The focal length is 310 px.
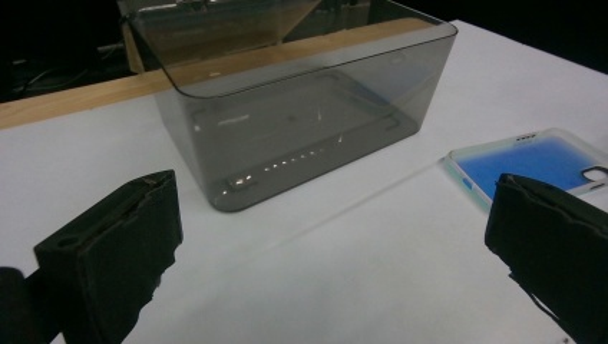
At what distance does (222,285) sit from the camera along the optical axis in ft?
0.63

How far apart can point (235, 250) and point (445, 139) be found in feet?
0.74

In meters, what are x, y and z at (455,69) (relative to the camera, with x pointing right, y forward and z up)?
(0.207, 0.418, 0.138)

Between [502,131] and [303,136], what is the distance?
0.763 ft

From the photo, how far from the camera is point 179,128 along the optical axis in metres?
0.21

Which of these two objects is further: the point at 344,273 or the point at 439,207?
the point at 439,207

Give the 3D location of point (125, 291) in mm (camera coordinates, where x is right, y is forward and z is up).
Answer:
(-37, 65, -25)

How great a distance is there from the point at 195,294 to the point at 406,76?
0.711ft

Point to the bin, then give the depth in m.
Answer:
[301, 108], 0.201 m

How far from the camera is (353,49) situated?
36.6 centimetres

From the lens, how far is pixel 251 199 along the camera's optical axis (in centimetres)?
23.1

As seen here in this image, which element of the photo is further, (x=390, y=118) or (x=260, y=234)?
(x=390, y=118)

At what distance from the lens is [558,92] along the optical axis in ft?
1.26

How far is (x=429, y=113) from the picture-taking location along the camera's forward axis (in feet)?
1.11

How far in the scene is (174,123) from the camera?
0.23m

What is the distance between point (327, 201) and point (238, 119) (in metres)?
0.10

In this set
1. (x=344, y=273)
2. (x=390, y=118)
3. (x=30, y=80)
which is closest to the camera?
(x=344, y=273)

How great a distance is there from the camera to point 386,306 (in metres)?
0.19
